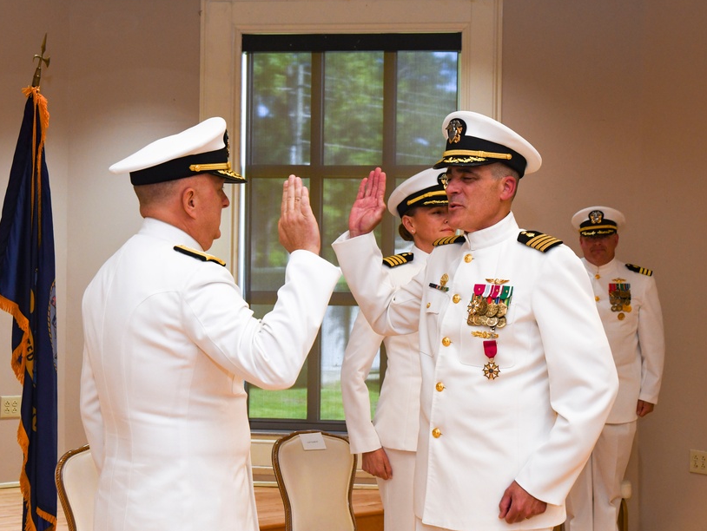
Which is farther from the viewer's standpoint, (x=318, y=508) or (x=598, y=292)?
(x=598, y=292)

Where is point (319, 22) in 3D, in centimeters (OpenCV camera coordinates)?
(-21, -151, 583)

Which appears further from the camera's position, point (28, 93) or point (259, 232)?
point (259, 232)

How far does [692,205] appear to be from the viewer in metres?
5.39

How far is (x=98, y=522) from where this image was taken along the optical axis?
2.11 metres

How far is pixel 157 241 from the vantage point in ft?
6.85

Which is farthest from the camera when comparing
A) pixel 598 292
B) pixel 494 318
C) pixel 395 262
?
pixel 598 292

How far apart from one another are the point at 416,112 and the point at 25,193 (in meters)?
2.91

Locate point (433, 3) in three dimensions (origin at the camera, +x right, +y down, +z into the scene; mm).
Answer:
(492, -1607, 5778)

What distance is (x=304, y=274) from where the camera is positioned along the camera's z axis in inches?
80.0

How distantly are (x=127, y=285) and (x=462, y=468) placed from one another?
3.13 ft

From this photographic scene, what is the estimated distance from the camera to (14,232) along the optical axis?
3.75m

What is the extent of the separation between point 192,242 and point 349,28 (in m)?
3.97

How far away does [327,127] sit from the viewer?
19.9 ft

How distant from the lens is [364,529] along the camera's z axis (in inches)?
200

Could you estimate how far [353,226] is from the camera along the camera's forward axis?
2.58m

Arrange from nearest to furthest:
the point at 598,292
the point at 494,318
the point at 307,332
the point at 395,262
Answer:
the point at 307,332, the point at 494,318, the point at 395,262, the point at 598,292

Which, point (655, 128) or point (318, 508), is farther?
point (655, 128)

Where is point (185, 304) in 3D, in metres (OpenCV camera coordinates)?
(-0.36, 0.08, 1.97)

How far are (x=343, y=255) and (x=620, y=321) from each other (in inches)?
117

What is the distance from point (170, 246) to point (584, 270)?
1.04 meters

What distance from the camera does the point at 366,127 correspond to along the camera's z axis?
6050mm

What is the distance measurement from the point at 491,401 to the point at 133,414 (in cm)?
88
